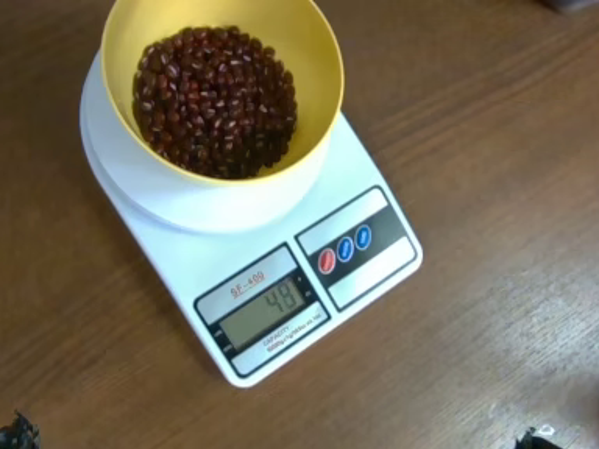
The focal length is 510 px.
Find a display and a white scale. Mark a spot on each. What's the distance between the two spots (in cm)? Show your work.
Display: at (275, 304), depth: about 30.8 cm
White scale: at (275, 259), depth: about 30.8 cm
Difference across the image: about 2.7 cm
Depth difference = 30.8 - 30.8 = 0.0 cm
Distance = sqrt(difference across the image^2 + depth difference^2) = sqrt(2.7^2 + 0.0^2) = 2.7 cm
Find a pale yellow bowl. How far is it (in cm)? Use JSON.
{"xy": [133, 33], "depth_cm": 25.7}
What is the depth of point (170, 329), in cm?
31.1
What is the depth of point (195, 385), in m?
0.311
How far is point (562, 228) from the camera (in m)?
0.381
